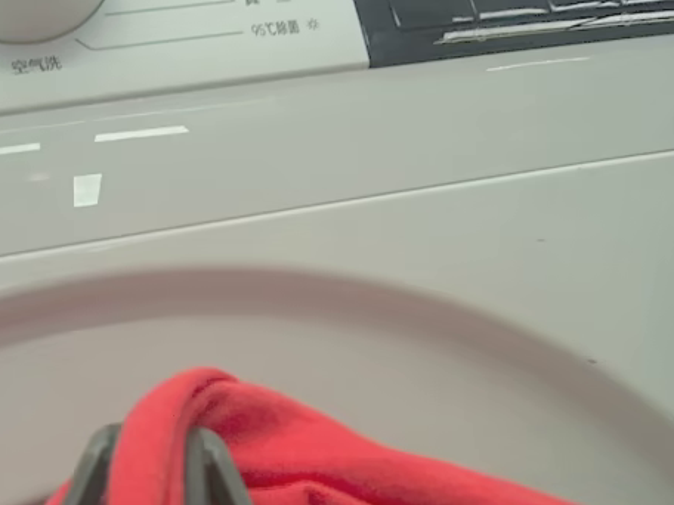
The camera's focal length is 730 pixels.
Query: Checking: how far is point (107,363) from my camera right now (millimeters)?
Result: Roughly 175 millimeters.
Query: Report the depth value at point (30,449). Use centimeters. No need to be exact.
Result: Looks like 16 centimeters.
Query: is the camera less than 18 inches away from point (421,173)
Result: yes
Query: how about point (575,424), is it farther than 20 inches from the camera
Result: no
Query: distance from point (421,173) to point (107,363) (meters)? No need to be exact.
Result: Approximately 0.10 meters.
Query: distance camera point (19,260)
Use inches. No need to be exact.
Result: Around 7 inches.
